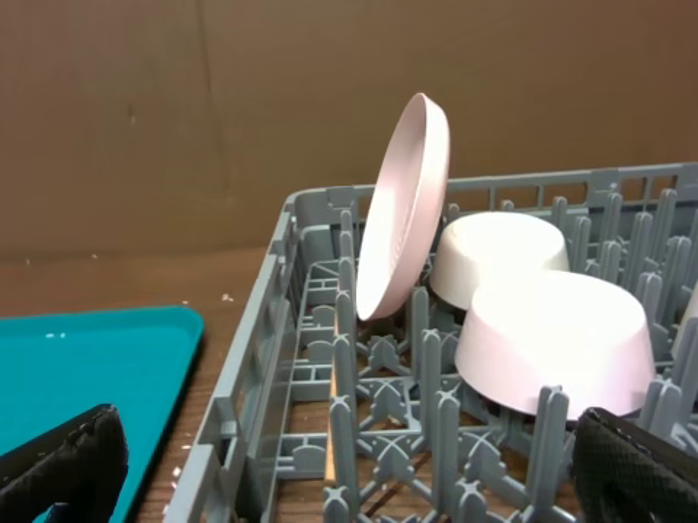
Can you confirm the grey rack at [266, 379] lies to the right of the end effector? (Y/N)
N
depth of the grey rack at [266, 379]
(Unit: inches) Leave out the unit.
11.7
